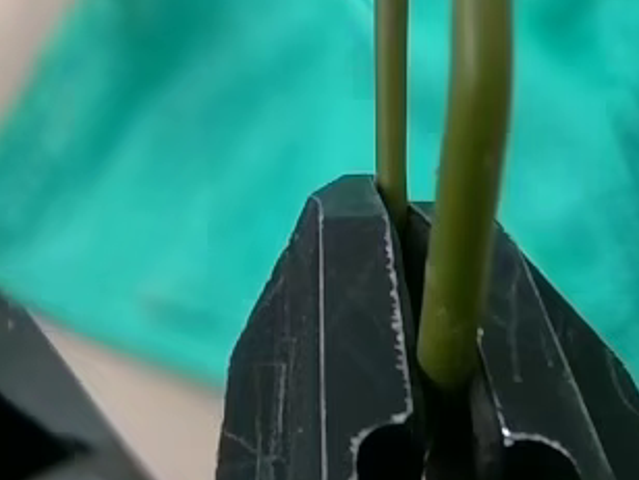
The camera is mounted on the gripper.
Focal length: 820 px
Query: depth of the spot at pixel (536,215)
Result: 21.0 cm
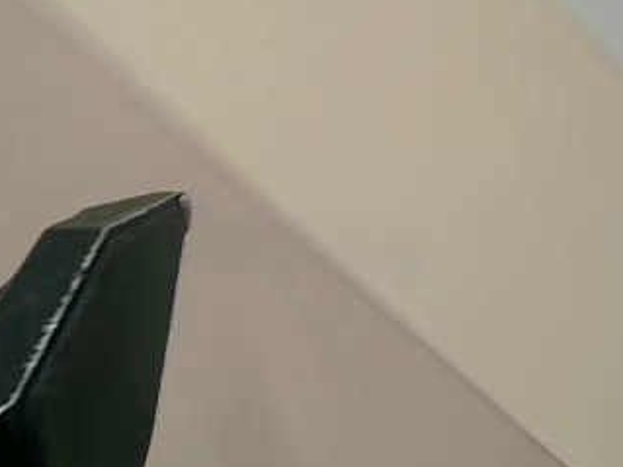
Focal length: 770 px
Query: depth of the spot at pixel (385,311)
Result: 33.4 cm
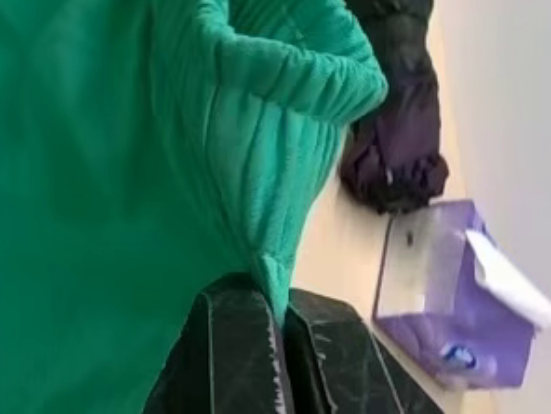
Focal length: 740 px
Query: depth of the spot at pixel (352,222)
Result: 50.9 cm
